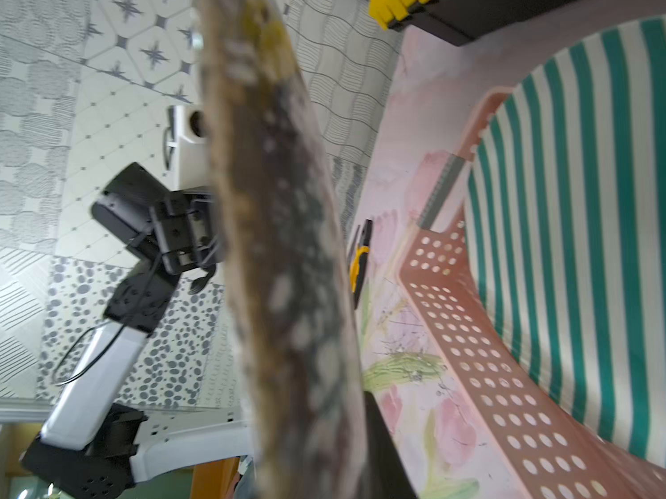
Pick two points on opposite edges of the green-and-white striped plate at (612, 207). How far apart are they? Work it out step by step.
Physical size ~ 24.9 cm
Edge pixels: (612, 29), (612, 441)
Size in the image = 441 - 29 = 412 px
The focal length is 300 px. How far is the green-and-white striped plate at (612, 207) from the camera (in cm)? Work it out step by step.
Depth = focal length * physical size / size in the image = 300 * 24.9 / 412 = 18.1 cm
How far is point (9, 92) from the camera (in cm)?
53.4
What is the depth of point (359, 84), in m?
0.71
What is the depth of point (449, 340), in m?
0.29
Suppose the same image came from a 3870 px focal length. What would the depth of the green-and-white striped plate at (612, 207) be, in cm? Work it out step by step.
Depth = focal length * physical size / size in the image = 3870 * 24.9 / 412 = 233.9 cm
